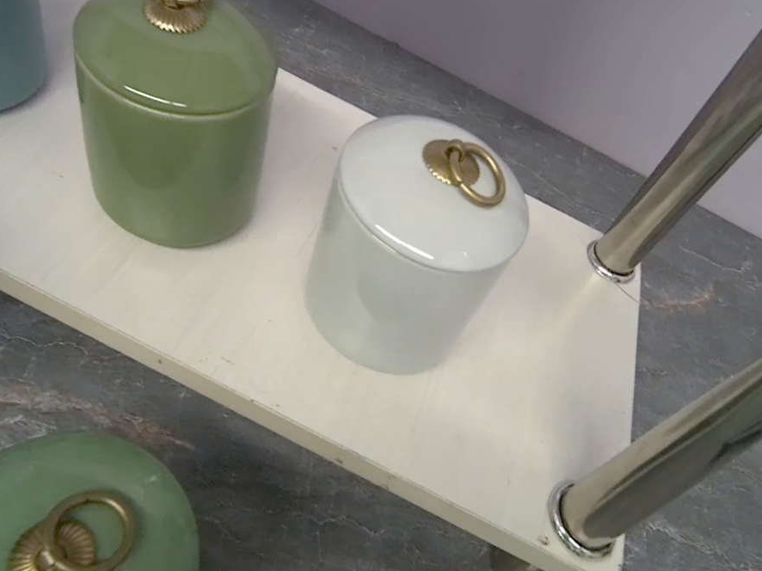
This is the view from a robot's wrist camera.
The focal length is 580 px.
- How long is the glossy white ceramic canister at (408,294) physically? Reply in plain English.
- I'd put the glossy white ceramic canister at (408,294) at 9.7 centimetres.
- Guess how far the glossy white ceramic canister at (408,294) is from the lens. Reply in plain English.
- About 21.1 centimetres.
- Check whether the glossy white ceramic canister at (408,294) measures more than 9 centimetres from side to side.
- Nope
